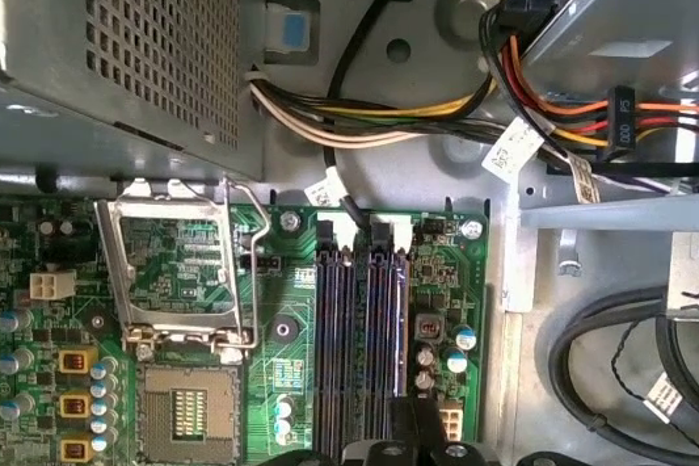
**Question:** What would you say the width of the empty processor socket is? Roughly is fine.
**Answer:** 40mm

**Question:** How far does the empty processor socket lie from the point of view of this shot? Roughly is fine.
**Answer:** 211mm

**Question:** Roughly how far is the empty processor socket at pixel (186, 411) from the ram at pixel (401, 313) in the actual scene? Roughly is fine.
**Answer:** 98mm

